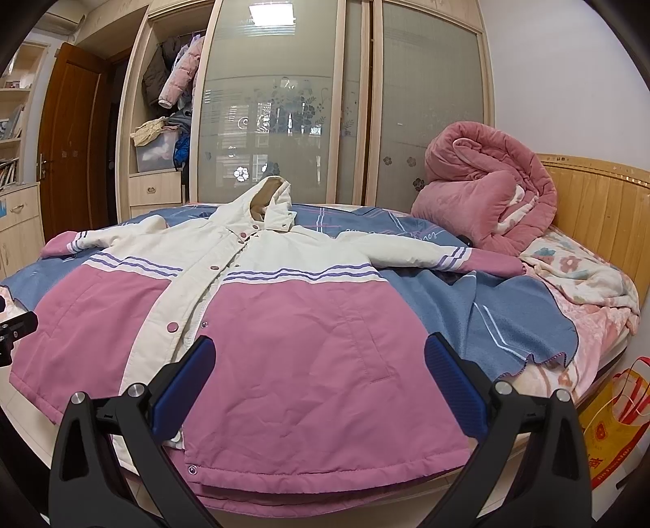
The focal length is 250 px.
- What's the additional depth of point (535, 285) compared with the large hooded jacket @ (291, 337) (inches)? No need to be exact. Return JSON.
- {"answer_in": 5}
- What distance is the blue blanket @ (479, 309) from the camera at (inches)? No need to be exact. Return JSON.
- {"answer_in": 13}
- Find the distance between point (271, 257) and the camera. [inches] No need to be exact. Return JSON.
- {"answer_in": 17}
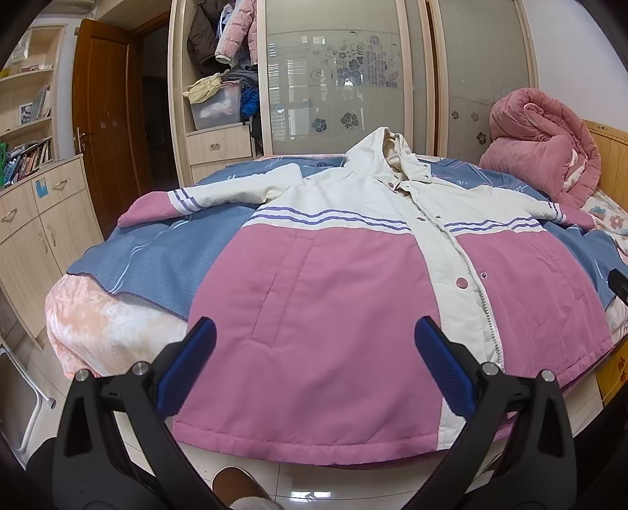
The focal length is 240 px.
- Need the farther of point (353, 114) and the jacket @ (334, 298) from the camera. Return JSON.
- {"answer": "point (353, 114)"}
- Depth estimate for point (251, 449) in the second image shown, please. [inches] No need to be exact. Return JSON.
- {"answer_in": 5}
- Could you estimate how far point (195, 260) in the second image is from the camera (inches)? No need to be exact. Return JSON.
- {"answer_in": 11}
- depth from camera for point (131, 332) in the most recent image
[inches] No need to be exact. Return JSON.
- {"answer_in": 8}
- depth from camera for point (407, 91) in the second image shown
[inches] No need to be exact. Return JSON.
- {"answer_in": 40}
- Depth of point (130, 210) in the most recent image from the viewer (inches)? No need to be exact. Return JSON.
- {"answer_in": 17}
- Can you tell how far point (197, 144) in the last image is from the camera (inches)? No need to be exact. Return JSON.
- {"answer_in": 50}
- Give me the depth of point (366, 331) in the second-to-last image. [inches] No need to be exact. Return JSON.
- {"answer_in": 10}
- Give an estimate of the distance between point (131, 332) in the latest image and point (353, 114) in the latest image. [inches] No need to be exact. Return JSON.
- {"answer_in": 51}
